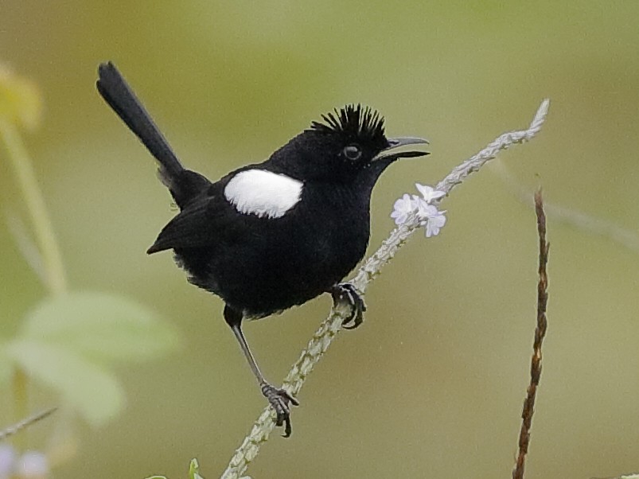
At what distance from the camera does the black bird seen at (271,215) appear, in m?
Approximately 0.374 metres.

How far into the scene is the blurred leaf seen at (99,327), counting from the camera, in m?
Approximately 0.449 metres.

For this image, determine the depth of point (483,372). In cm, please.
Approximately 46.7 centimetres.

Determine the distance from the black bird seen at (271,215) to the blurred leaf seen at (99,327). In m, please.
Approximately 0.105 metres.

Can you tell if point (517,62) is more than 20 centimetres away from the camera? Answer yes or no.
Yes.

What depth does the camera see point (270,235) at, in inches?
Approximately 14.7 inches.

